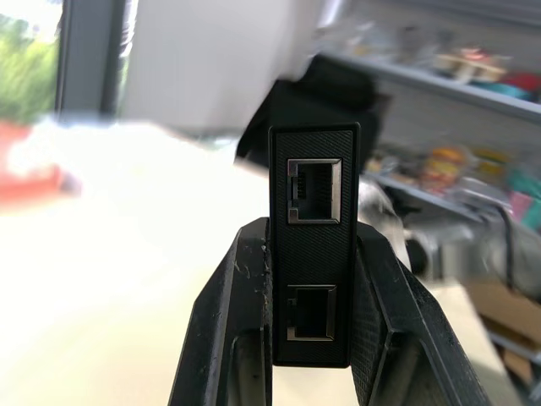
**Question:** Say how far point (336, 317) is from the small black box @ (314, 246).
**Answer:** 1.7 cm

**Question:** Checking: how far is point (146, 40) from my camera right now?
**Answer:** 82.5 cm

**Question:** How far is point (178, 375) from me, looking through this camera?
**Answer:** 5.4 cm

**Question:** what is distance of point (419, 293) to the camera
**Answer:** 6.5 cm

